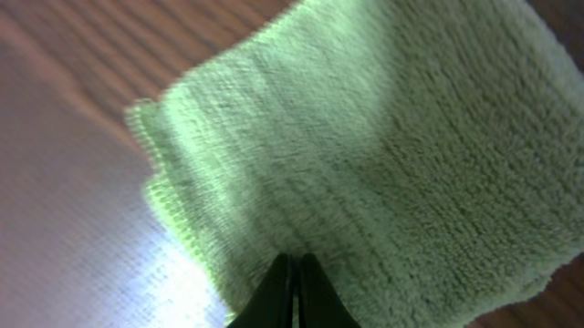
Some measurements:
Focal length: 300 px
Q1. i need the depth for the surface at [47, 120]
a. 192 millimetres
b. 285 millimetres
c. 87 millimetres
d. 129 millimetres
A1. d

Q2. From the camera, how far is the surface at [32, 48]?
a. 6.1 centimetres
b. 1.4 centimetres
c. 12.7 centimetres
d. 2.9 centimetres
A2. c

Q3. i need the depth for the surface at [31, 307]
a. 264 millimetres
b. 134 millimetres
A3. b

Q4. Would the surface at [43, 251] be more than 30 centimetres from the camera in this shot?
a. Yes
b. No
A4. b

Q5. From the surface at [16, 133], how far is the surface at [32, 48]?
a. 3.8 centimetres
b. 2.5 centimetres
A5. a

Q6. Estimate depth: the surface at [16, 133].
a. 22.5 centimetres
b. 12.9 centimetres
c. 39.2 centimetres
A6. b

